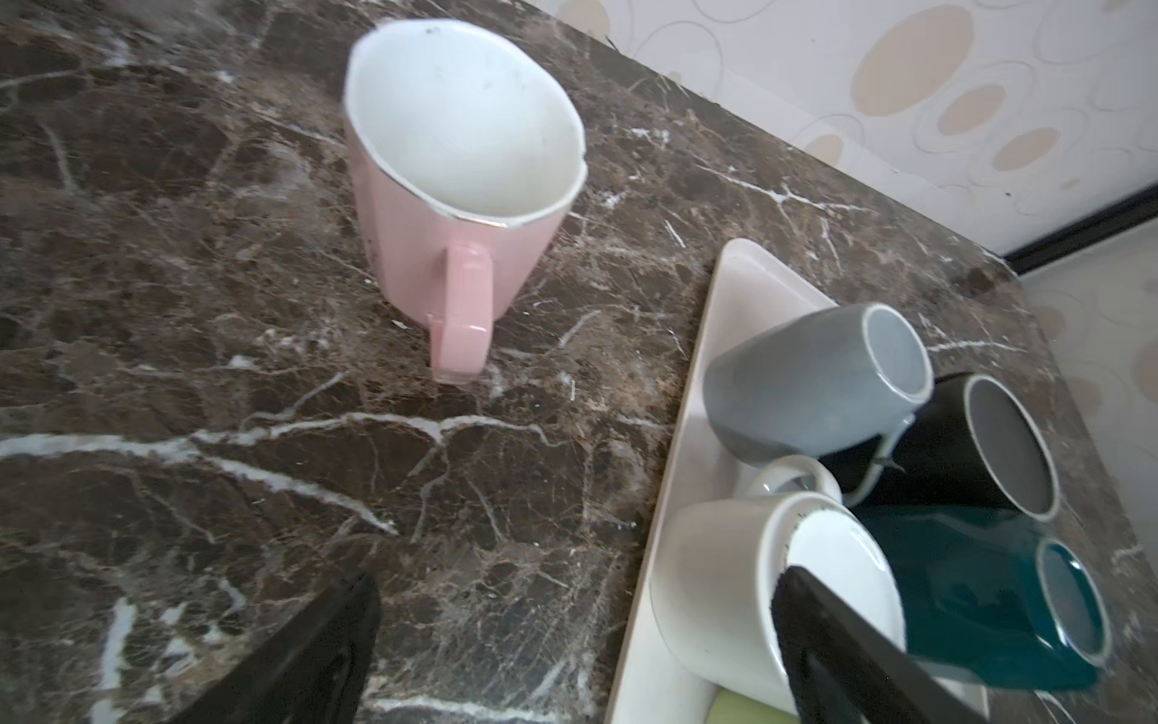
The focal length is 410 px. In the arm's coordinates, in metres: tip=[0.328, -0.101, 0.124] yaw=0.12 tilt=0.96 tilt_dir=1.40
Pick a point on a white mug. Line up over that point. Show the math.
White mug: at (730, 544)
Going straight down, the gripper lands at: (474, 581)
Gap right in the image ≈ 0.098 m
Gap up in the image ≈ 0.013 m
Image right, in the arm's axes = (cos(yaw), sin(yaw)) = (cos(0.12), sin(0.12)) = (0.993, 0.120)
Image up, in the arm's axes = (-sin(yaw), cos(yaw)) = (-0.120, 0.993)
Move = gap right * image right + gap up * image up = 0.098 * (0.993, 0.120) + 0.013 * (-0.120, 0.993) = (0.096, 0.025) m
Goal = tip + move = (0.328, -0.101) + (0.096, 0.025) = (0.424, -0.076) m
Distance to move = sqrt(0.096^2 + 0.025^2) = 0.099 m
Already lined up (within 0.02 m)? 0.099 >= 0.02, so no
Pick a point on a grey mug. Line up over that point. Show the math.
Grey mug: at (826, 383)
Going straight down, the gripper lands at: (474, 581)
Gap right in the image ≈ 0.157 m
Gap up in the image ≈ 0.086 m
Image right, in the arm's axes = (cos(yaw), sin(yaw)) = (cos(0.12), sin(0.12)) = (0.993, 0.120)
Image up, in the arm's axes = (-sin(yaw), cos(yaw)) = (-0.120, 0.993)
Move = gap right * image right + gap up * image up = 0.157 * (0.993, 0.120) + 0.086 * (-0.120, 0.993) = (0.146, 0.104) m
Goal = tip + move = (0.328, -0.101) + (0.146, 0.104) = (0.474, 0.003) m
Distance to move = sqrt(0.146^2 + 0.104^2) = 0.179 m
Already lined up (within 0.02 m)? 0.179 >= 0.02, so no
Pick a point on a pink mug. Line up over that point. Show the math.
Pink mug: at (464, 127)
Going straight down, the gripper lands at: (474, 581)
Gap right in the image ≈ -0.038 m
Gap up in the image ≈ 0.171 m
Image right, in the arm's axes = (cos(yaw), sin(yaw)) = (cos(0.12), sin(0.12)) = (0.993, 0.120)
Image up, in the arm's axes = (-sin(yaw), cos(yaw)) = (-0.120, 0.993)
Move = gap right * image right + gap up * image up = -0.038 * (0.993, 0.120) + 0.171 * (-0.120, 0.993) = (-0.058, 0.165) m
Goal = tip + move = (0.328, -0.101) + (-0.058, 0.165) = (0.270, 0.064) m
Distance to move = sqrt((-0.058)^2 + 0.165^2) = 0.175 m
Already lined up (within 0.02 m)? 0.175 >= 0.02, so no
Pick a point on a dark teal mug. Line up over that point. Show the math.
Dark teal mug: at (1003, 604)
Going straight down, the gripper lands at: (474, 581)
Gap right in the image ≈ 0.208 m
Gap up in the image ≈ -0.009 m
Image right, in the arm's axes = (cos(yaw), sin(yaw)) = (cos(0.12), sin(0.12)) = (0.993, 0.120)
Image up, in the arm's axes = (-sin(yaw), cos(yaw)) = (-0.120, 0.993)
Move = gap right * image right + gap up * image up = 0.208 * (0.993, 0.120) + (-0.009) * (-0.120, 0.993) = (0.208, 0.016) m
Goal = tip + move = (0.328, -0.101) + (0.208, 0.016) = (0.536, -0.085) m
Distance to move = sqrt(0.208^2 + 0.016^2) = 0.209 m
Already lined up (within 0.02 m)? 0.209 >= 0.02, so no
